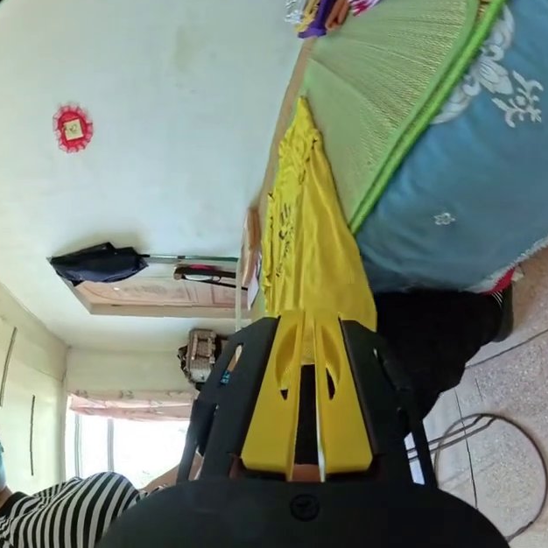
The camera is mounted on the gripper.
Checking: how far is pixel 283,142 from my camera right now? Measure in m. Roughly is fine. Answer in a sentence.
=> Its depth is about 1.04 m.
In this photo, does pixel 361,250 lie less than 0.78 m from the point the shot was taken from? (Y/N)
=> Y
Which has the lower depth value, pixel 416,218 or pixel 275,237? Answer in a sentence.
=> It looks like pixel 416,218 is nearer.
which one closer to camera, pixel 178,337 or pixel 202,206? Answer in a sentence.
=> Pixel 202,206 is closer.
depth of pixel 443,278
Measure in m. Roughly is fine. Tell me briefly.
=> Looks like 0.44 m.
Pixel 361,250 is how far from pixel 283,142? Measure in m. Roughly is fine. Tell me briefly.
=> Looks like 0.85 m.
